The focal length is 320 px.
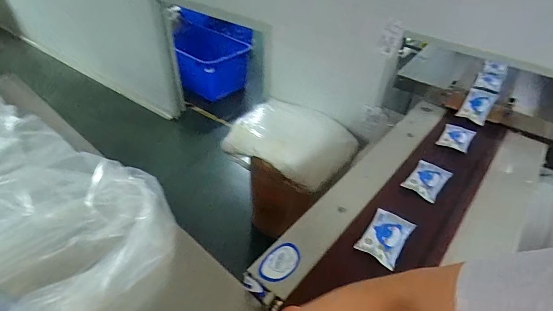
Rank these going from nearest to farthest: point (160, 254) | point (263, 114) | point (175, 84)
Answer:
point (160, 254) → point (263, 114) → point (175, 84)

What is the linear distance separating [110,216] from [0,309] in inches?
10.38

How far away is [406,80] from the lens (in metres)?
1.255

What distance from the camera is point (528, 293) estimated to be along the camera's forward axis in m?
0.221

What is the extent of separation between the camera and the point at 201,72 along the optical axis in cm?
264.3

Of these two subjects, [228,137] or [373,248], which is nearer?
[373,248]

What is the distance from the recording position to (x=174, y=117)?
246.1cm

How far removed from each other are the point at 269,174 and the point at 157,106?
1483 millimetres

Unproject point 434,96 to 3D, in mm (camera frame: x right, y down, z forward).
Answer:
(571, -212, 1158)

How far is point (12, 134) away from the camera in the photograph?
1.026 meters

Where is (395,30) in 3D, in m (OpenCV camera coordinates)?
(0.424, -0.443, 1.140)

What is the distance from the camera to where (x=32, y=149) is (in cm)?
100.3

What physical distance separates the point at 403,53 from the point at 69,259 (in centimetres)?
120.1

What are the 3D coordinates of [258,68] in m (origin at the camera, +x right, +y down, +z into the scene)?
(-0.147, -0.707, 2.607)

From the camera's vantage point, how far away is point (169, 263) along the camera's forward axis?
2.554 ft

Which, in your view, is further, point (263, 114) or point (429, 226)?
point (263, 114)

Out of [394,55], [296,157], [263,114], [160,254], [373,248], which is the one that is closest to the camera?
[373,248]

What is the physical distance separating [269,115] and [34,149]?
36.74 inches

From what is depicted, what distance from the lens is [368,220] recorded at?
0.740 m

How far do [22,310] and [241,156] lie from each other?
0.950 m

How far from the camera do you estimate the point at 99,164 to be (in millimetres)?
813

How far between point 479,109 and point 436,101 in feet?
0.484
